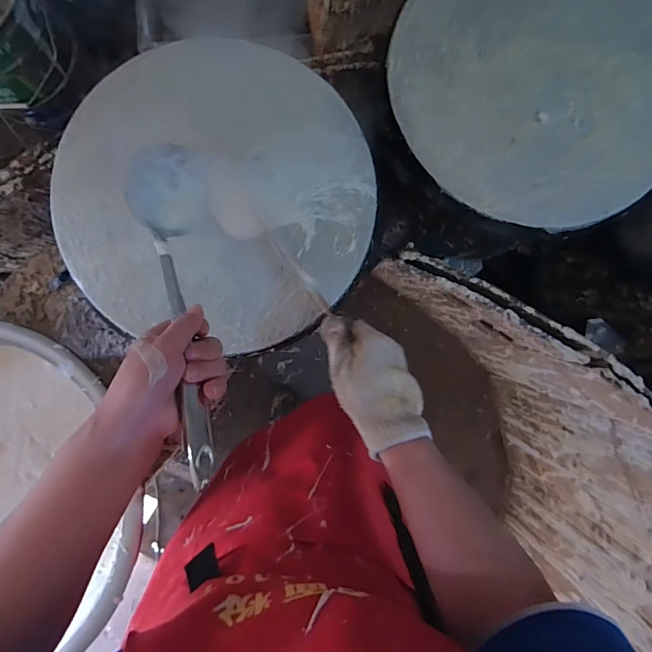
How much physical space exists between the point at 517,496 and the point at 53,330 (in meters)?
1.335

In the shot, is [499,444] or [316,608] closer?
[316,608]

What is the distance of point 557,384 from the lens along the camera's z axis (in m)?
0.886

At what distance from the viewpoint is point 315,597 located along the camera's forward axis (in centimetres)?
28.4

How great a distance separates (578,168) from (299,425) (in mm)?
559

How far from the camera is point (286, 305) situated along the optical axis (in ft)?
1.636

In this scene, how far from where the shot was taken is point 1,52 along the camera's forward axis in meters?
0.836

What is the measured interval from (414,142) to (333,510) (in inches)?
17.46

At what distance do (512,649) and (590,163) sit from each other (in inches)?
20.06

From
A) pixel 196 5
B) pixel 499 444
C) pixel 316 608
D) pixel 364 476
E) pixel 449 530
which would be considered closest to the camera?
pixel 316 608

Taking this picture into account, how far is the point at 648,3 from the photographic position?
496 mm

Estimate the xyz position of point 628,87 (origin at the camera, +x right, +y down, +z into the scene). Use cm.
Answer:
(37.5, -29.7, 50.5)

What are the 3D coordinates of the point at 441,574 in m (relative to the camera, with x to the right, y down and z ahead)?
(0.094, 0.204, 0.362)

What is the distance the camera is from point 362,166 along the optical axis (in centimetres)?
50.2

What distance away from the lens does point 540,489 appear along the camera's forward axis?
1.248 meters

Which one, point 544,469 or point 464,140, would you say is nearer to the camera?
point 464,140

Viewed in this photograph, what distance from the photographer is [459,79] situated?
0.496m

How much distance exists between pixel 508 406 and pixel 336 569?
1.035 m

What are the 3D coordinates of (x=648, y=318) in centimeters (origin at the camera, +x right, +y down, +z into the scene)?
(53.6, -1.6, 70.7)

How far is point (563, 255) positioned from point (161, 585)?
865mm

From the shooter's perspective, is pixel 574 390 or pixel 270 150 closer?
pixel 270 150

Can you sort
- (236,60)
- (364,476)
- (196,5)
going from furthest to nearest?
(196,5) → (364,476) → (236,60)

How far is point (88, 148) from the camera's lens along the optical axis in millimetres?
466
